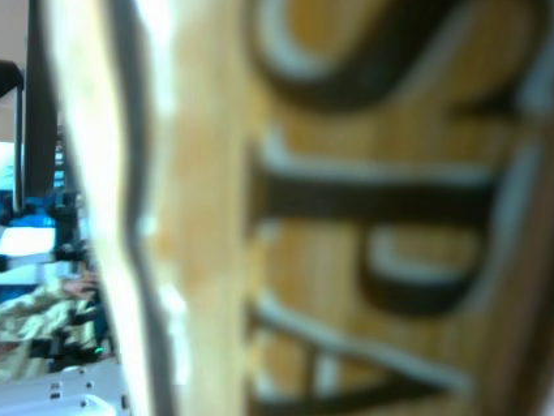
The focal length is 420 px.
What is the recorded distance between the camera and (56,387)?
409mm

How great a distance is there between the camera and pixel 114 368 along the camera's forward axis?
1.412ft

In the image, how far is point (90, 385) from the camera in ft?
1.38

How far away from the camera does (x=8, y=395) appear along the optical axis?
392 millimetres
